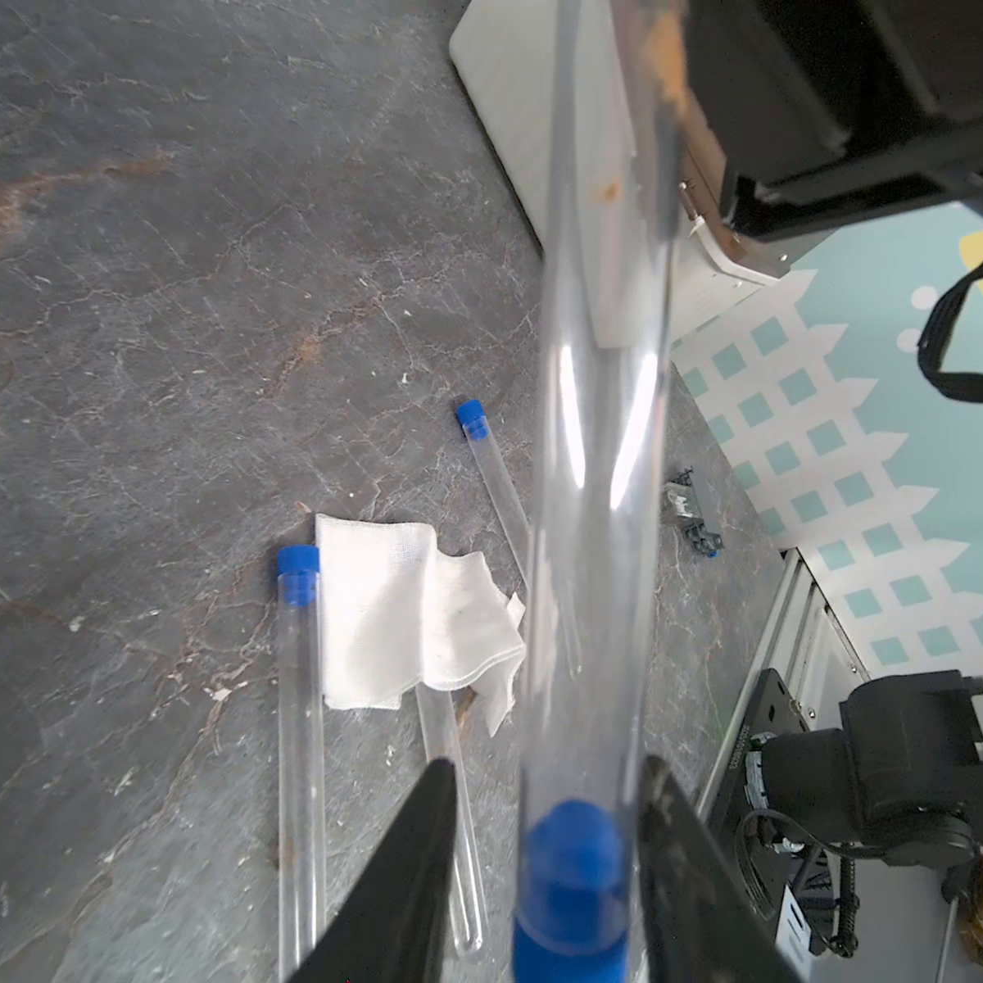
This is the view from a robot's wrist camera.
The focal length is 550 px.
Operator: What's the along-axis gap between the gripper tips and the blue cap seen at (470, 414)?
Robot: 242 mm
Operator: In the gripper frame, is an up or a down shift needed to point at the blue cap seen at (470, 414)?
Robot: down
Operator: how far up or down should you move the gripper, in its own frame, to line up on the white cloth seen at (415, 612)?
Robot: down: 68 mm
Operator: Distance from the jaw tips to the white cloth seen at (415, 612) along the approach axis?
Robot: 126 mm
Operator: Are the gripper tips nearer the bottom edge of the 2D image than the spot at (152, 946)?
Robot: no
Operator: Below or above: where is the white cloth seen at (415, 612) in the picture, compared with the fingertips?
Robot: above
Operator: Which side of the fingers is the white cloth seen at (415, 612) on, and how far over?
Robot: left: 54 mm
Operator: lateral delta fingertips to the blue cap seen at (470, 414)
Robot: left: 41 mm
